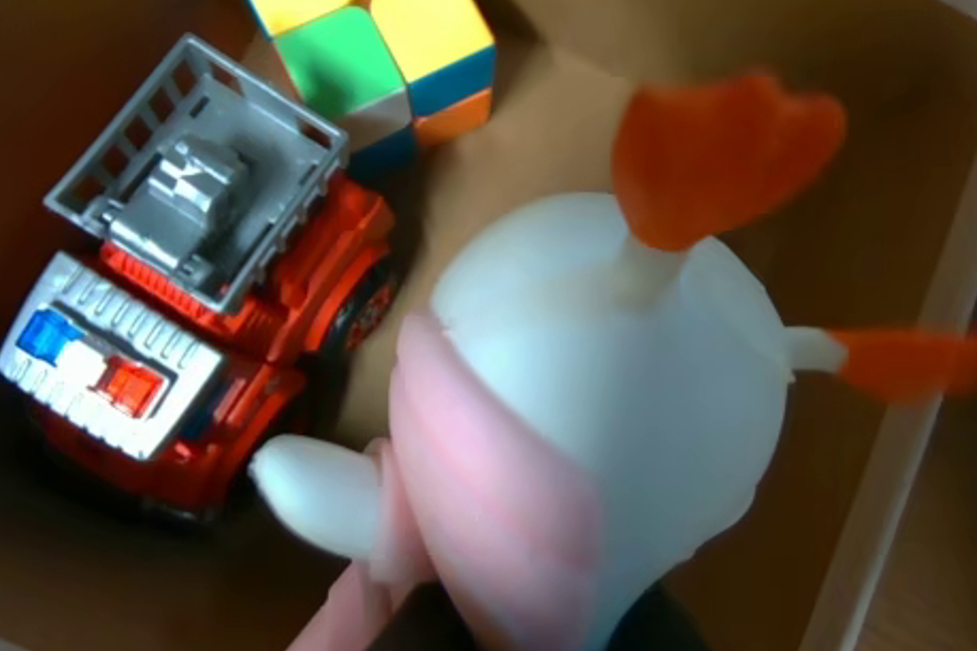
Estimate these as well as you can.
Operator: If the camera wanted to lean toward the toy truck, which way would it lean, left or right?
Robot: Left
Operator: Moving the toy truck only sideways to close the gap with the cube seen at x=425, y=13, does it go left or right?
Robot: Right
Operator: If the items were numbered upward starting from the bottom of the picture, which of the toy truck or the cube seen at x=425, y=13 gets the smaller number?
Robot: The toy truck
